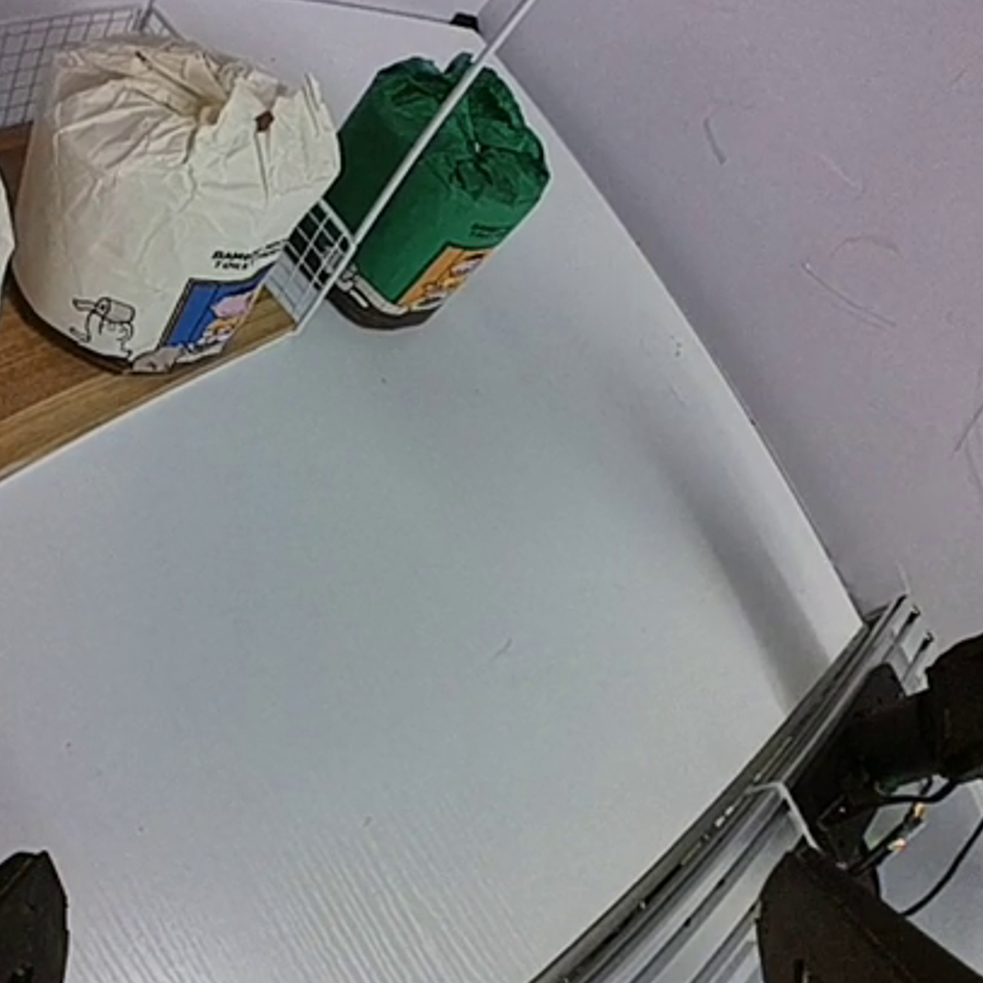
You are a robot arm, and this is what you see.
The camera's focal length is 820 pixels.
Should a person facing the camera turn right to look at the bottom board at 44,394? Yes.
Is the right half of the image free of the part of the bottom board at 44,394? Yes.
